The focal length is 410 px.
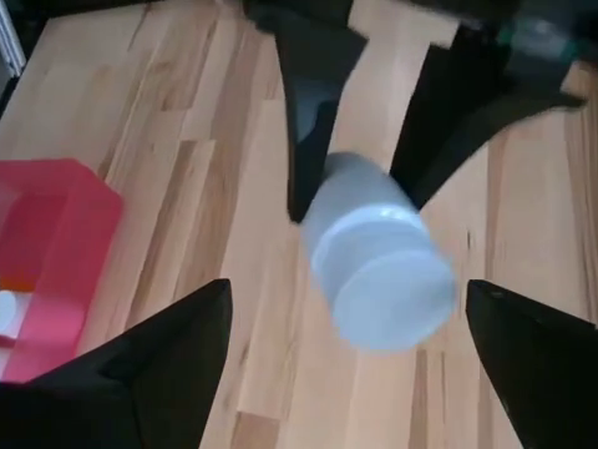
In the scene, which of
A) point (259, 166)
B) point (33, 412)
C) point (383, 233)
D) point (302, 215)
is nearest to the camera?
point (33, 412)

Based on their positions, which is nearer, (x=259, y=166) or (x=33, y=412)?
(x=33, y=412)

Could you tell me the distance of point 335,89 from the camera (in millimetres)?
119

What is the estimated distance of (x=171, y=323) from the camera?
3.07 inches

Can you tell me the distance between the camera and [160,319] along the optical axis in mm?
80

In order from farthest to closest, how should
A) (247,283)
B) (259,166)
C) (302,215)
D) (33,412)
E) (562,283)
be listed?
(259,166) > (247,283) > (562,283) > (302,215) > (33,412)

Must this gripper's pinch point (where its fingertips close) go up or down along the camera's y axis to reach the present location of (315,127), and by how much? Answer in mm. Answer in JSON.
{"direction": "up", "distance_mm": 49}

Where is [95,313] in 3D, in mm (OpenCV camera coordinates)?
(-199, 87, 402)

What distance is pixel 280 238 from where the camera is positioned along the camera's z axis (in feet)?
1.194

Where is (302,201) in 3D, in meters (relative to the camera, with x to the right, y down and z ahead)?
(0.001, -0.008, 0.145)

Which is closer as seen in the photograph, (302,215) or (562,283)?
(302,215)

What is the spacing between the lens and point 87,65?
0.558 meters

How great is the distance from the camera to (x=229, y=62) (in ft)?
1.541

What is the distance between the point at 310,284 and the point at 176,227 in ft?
0.512

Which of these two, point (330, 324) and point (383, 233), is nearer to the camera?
point (383, 233)

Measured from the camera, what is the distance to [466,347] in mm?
282

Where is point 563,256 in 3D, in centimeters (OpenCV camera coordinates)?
(19.2, 2.3, 28.2)

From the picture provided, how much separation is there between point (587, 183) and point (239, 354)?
30.5 centimetres

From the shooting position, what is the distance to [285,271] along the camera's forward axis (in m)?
0.351

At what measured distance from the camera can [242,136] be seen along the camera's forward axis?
1.386ft

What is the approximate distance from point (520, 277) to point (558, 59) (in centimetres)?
20.7

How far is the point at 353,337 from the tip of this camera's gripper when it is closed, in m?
0.015

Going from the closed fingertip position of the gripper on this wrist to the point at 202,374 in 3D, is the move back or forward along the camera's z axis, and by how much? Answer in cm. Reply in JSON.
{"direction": "back", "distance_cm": 2.4}

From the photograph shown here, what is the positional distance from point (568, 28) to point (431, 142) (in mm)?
52

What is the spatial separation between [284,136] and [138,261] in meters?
0.191

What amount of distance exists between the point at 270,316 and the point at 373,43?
291mm

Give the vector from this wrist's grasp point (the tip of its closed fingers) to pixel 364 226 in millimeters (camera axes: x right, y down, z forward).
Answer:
(3, -18, 7)
